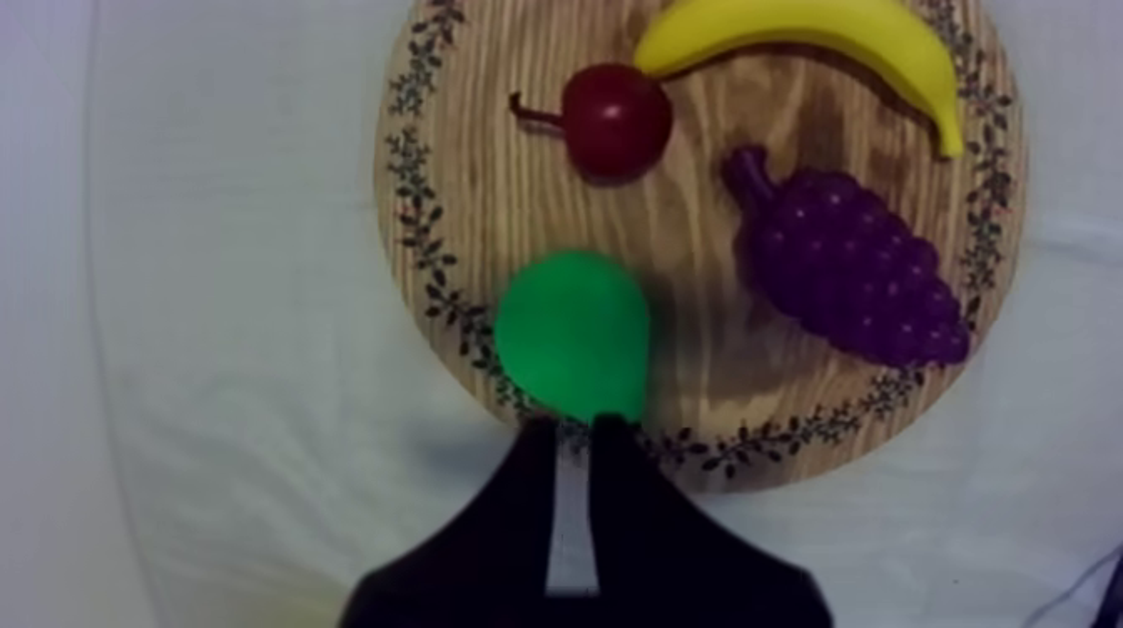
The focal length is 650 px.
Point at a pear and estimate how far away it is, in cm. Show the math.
Position in the image: (574, 334)
Edges: (571, 251), (571, 418)
Apparent size = 418 - 251 = 167 px
Real size ≈ 7.3 cm
Depth = focal length · real size / apparent size = 650 · 7.3 / 167 = 28.4 cm
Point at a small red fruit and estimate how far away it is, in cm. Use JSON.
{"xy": [615, 122], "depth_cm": 25.3}
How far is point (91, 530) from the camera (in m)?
0.435
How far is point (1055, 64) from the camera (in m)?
0.245
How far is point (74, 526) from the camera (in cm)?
44.3
